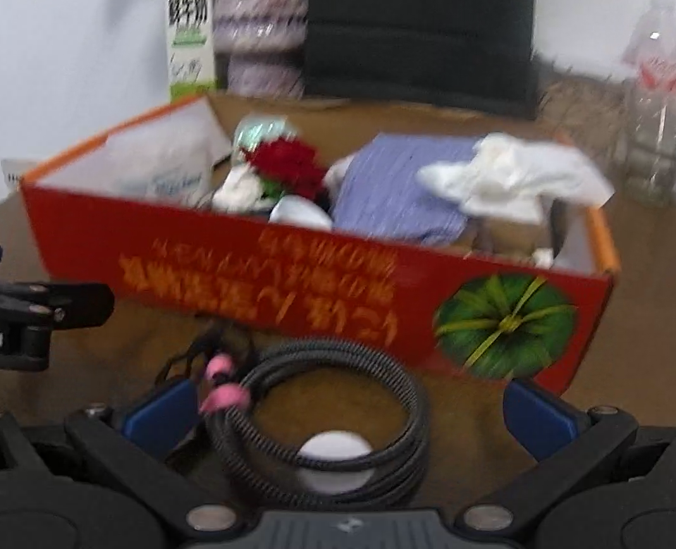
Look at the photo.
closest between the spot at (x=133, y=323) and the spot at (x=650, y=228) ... the spot at (x=133, y=323)
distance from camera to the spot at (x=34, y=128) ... 92.3 cm
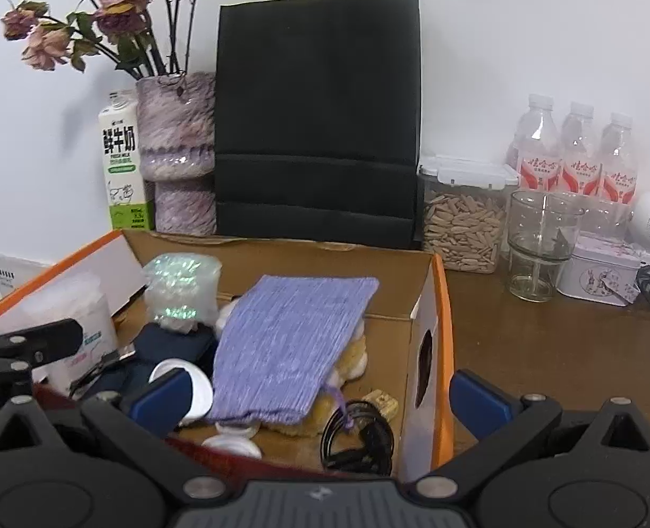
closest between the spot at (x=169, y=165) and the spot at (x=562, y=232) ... the spot at (x=562, y=232)
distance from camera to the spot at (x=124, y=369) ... 23.9 cm
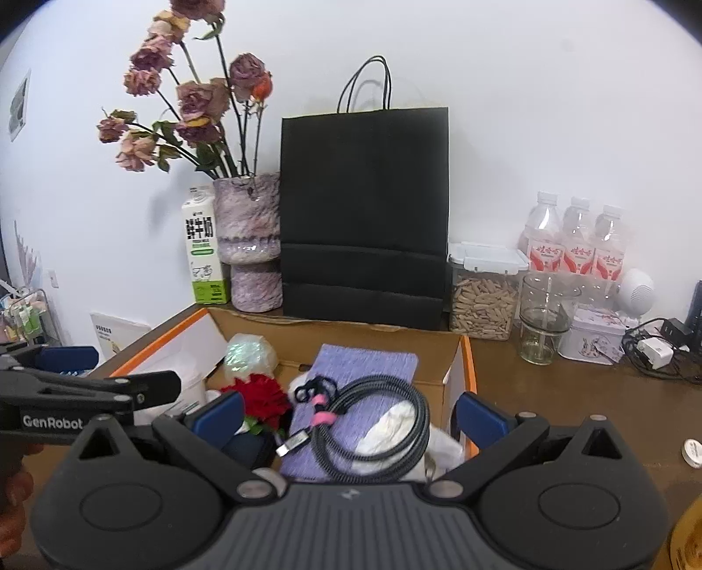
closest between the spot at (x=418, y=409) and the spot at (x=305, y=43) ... the spot at (x=418, y=409)
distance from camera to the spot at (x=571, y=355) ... 39.7 cm
